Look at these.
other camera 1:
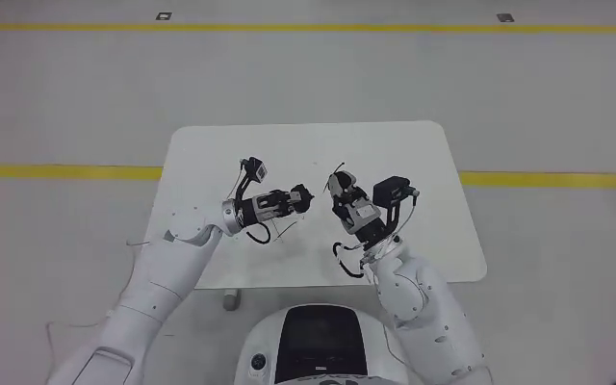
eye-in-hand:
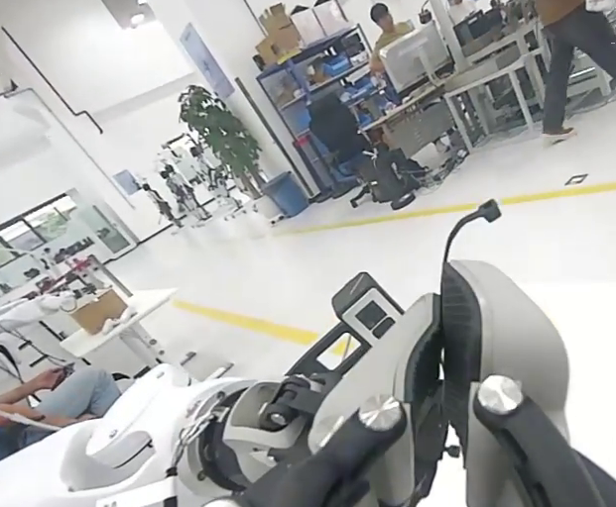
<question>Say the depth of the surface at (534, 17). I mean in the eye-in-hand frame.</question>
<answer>345 cm or so.</answer>
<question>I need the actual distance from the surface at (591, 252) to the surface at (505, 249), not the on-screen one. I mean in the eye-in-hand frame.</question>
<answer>approx 53 cm</answer>
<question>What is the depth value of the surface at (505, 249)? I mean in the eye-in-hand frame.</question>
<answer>Maybe 225 cm.</answer>
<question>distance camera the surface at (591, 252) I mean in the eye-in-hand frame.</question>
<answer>That's 177 cm.</answer>
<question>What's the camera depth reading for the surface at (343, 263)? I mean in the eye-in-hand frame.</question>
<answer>The depth is 347 cm.</answer>
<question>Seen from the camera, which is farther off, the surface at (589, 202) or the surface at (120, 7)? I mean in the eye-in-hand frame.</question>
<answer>That's the surface at (120, 7).</answer>
